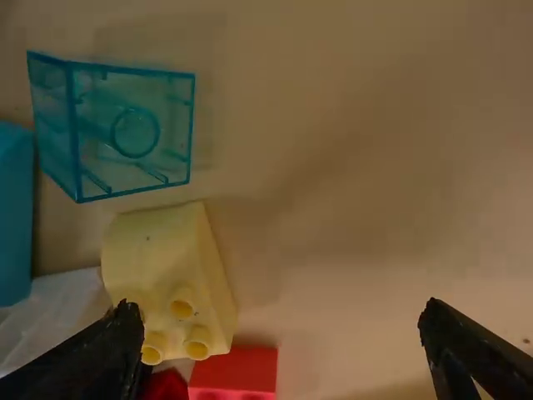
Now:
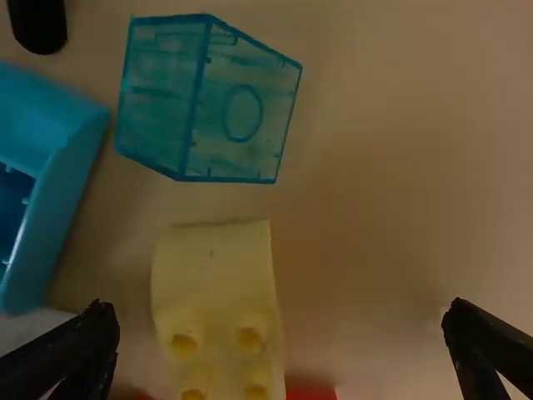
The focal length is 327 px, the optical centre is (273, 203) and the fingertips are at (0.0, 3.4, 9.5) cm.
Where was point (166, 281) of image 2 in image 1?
[114, 268]
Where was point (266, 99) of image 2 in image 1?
[160, 114]
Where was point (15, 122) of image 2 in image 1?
out of view
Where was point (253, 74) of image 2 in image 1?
[139, 96]
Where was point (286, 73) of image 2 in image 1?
[177, 86]
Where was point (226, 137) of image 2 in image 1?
[125, 156]
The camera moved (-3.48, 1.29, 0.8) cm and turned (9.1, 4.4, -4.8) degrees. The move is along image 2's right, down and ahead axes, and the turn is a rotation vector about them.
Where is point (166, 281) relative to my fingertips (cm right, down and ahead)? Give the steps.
In image 1: (114, 268)
Lens distortion: small
Corrected for the turn = (114, 268) rotated by (-9.1, -4.4, 4.8) degrees = (66, 312)
Disparity in x = 66 − 166 = -100 px
Pixels from centre = 66 − 273 = -207 px
Depth = (focal length × move right − pixels from centre × move ahead) ÷ disparity = (327 × (-3.48) − (-207) × 0.8) ÷ (-100) = (-1137.96 − (-165.6)) ÷ (-100) = -972.36 ÷ (-100) = 9.7 cm
Right of the camera = (x − centre x) × depth ÷ focal length = (166 − 273) × 9.7 ÷ 327 = -3.2 cm
Down from the camera = (y − centre y) × depth ÷ focal length = (281 − 203) × 9.7 ÷ 327 = 2.3 cm
Offset = (right, down, depth) − fingertips = (-3.2, 2.3, 9.7) − (0.0, 3.4, 9.5) = (-3.2, -1.1, 0.2) cm
Is that point where the fingertips would close? maybe
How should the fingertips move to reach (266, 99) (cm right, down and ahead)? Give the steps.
In image 1: (160, 114)
Lens distortion: small
Corrected for the turn = (160, 114) rotated by (-9.1, -4.4, 4.8) degrees = (141, 156)
Disparity in x = 141 − 266 = -125 px
Pixels from centre = 141 − 273 = -132 px
Depth = (focal length × move right − pixels from centre × move ahead) ÷ disparity = (327 × (-3.48) − (-132) × 0.8) ÷ (-125) = (-1137.96 − (-105.6)) ÷ (-125) = -1032.36 ÷ (-125) = 8.3 cm
Right of the camera = (x − centre x) × depth ÷ focal length = (266 − 273) × 8.3 ÷ 327 = -0.2 cm
Down from the camera = (y − centre y) × depth ÷ focal length = (99 − 203) × 8.3 ÷ 327 = -2.6 cm
Offset = (right, down, depth) − fingertips = (-0.2, -2.6, 8.3) − (0.0, 3.4, 9.5) = (-0.2, -6.0, -1.2) cm
Is that point where the fingertips would close? no
